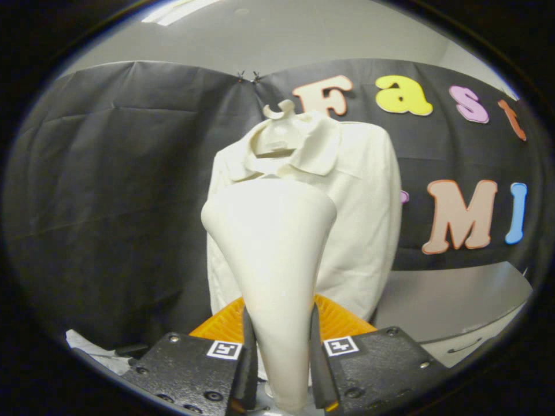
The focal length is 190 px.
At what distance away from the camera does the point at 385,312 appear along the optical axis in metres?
0.262

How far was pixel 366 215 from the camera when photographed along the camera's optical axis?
25.9 cm

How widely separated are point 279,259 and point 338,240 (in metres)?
0.196

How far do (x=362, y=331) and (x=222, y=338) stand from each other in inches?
2.85

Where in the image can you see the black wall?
[111,202]

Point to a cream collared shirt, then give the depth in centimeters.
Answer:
(360, 208), 26.1 centimeters

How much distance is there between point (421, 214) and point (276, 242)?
0.718 meters

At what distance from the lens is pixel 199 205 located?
703mm

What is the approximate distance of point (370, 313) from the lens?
24.6cm

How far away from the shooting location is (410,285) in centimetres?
34.4

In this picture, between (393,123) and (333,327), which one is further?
(393,123)

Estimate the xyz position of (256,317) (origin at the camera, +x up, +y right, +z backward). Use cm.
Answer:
(-7.4, -1.3, -9.1)

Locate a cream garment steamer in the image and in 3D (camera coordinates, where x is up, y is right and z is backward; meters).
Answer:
(270, 254), at (-0.029, -0.004, -0.098)

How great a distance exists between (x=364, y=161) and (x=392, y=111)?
1.883 ft

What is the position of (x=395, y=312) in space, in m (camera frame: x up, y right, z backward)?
(-0.239, 0.232, -0.254)

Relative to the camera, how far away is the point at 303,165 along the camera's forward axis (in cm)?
27.4

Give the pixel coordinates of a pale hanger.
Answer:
[280,115]

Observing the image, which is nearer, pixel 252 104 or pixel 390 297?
pixel 390 297

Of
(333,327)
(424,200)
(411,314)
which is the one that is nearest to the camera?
(333,327)

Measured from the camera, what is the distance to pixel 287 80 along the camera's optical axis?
0.743 m

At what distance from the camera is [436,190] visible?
502mm
